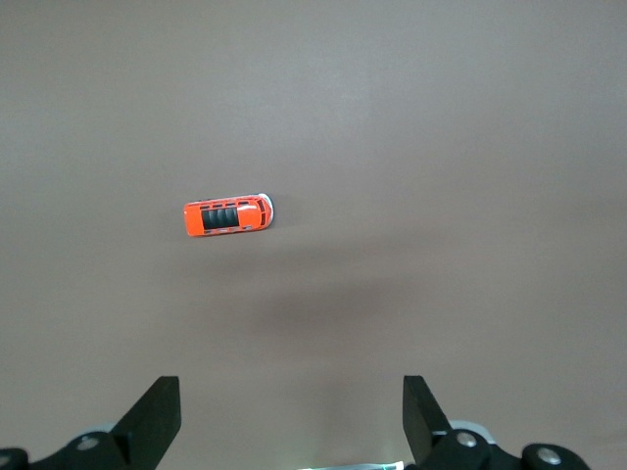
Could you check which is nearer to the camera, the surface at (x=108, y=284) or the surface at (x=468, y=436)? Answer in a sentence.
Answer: The surface at (x=468, y=436) is nearer the lens.
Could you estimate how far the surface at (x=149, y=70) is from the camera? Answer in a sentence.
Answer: That's 21.4 inches.
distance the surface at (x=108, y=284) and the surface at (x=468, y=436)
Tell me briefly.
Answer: 24.8 inches or so.
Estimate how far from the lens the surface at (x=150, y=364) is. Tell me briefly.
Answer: Depth: 24.9 inches.
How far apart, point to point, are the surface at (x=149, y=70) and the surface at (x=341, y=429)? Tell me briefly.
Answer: About 25.7 inches apart.
